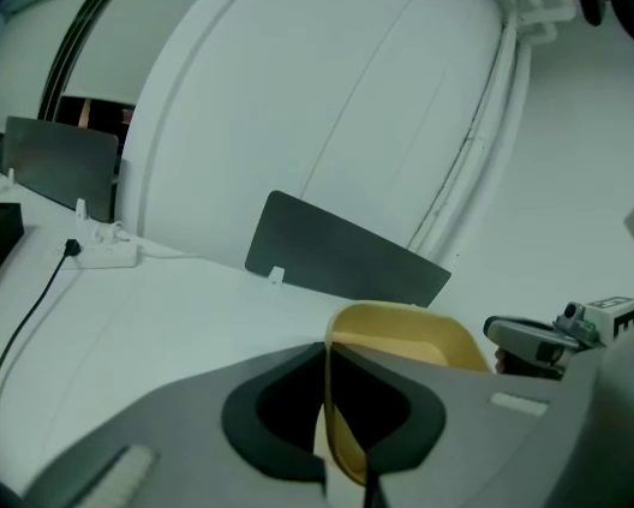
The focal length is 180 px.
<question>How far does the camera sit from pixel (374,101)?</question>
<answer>0.454 m.</answer>
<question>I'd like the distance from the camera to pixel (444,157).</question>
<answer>0.587 m.</answer>
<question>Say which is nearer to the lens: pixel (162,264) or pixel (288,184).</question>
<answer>Pixel (162,264).</answer>
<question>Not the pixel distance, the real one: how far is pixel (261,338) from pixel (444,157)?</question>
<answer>0.879 m.</answer>
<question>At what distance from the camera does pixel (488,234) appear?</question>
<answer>0.641 m.</answer>
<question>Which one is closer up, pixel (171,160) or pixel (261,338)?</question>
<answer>Pixel (261,338).</answer>
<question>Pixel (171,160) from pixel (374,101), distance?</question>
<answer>0.631 m.</answer>
